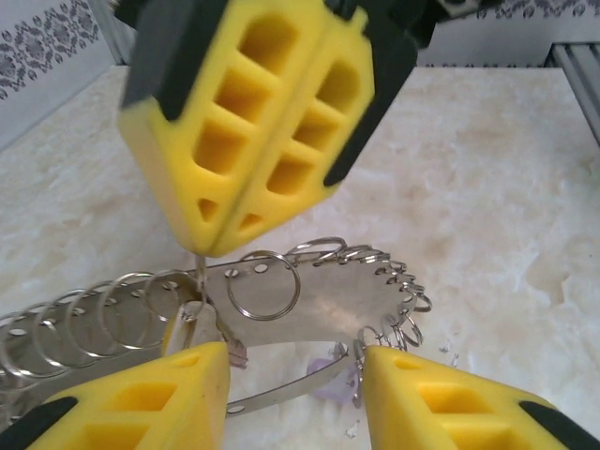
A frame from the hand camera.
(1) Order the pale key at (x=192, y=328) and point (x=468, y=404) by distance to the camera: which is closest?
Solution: point (x=468, y=404)
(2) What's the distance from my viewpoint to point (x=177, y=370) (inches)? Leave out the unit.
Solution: 3.0
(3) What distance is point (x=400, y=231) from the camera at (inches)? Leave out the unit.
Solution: 12.5
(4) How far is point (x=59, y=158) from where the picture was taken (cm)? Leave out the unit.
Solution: 46.3
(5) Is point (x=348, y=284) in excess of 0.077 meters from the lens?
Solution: yes
